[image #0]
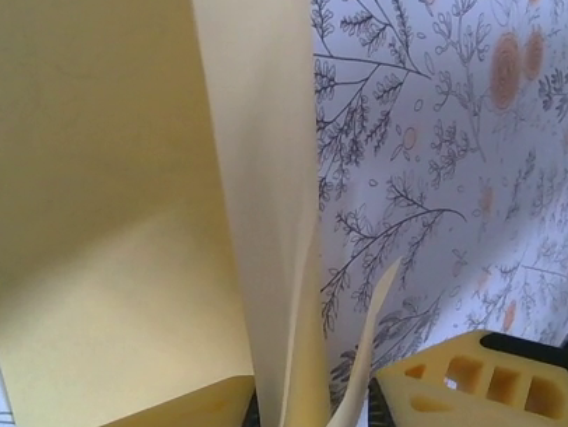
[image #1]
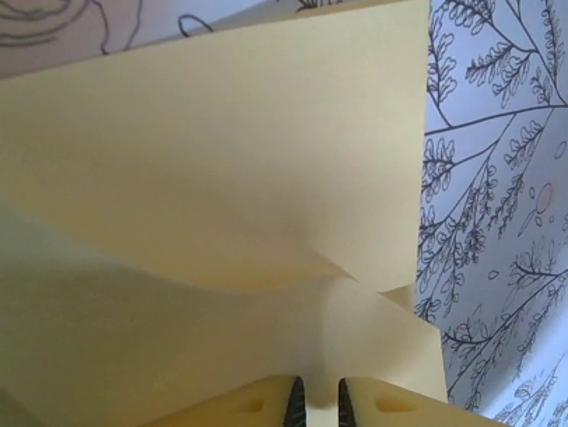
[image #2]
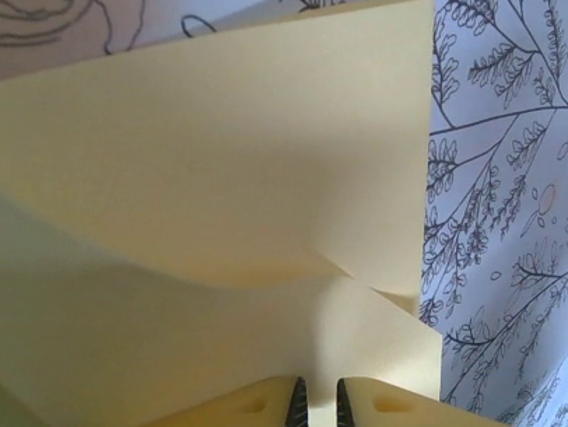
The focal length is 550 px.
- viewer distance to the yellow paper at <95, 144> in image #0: 11.2 centimeters.
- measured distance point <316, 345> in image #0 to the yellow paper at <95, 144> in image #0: 10.8 centimeters.
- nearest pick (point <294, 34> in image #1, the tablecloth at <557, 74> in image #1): Point <294, 34> in image #1.
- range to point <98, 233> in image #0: 11.8 centimeters.
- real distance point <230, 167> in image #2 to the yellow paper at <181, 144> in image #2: 0.8 centimeters.
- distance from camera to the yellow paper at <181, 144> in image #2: 6.3 centimeters.
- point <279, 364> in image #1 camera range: 8.8 centimeters.
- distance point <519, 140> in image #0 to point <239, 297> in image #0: 22.3 centimeters.
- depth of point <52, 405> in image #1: 6.5 centimeters.
